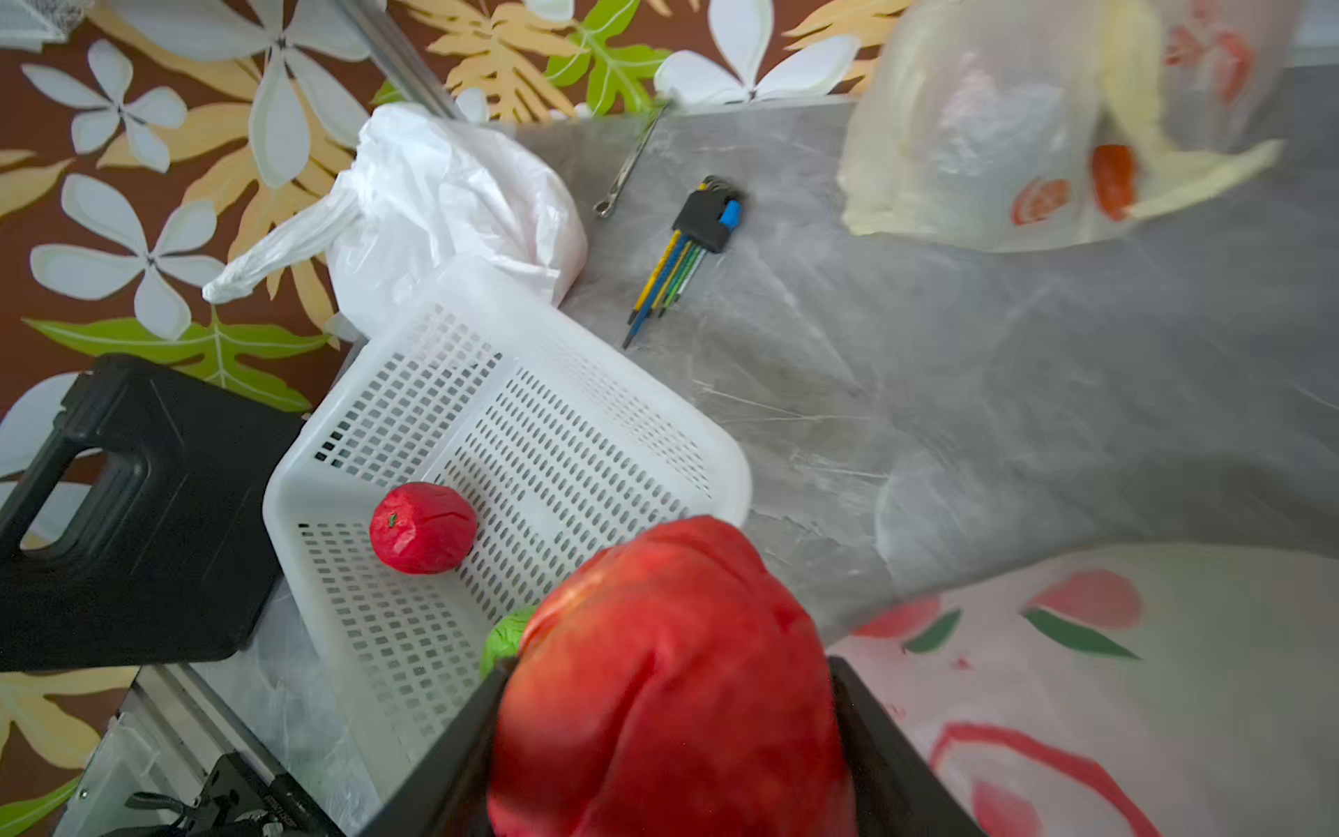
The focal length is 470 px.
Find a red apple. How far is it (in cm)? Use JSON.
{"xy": [674, 688], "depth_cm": 6.9}
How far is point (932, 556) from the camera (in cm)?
29.6
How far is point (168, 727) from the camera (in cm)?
48.4
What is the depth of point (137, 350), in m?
0.482
